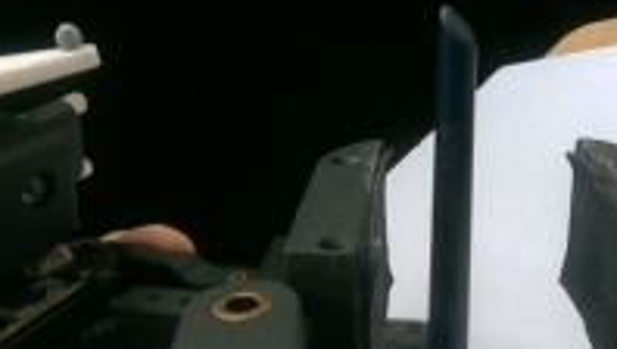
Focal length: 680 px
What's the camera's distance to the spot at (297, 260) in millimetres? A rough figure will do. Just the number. 78
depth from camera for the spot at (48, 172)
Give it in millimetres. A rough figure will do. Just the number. 183
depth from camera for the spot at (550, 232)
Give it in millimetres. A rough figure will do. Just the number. 355
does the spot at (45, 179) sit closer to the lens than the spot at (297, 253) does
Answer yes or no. no
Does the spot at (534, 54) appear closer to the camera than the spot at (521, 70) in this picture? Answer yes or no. no
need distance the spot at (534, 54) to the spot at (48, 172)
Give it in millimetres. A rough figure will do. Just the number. 1464
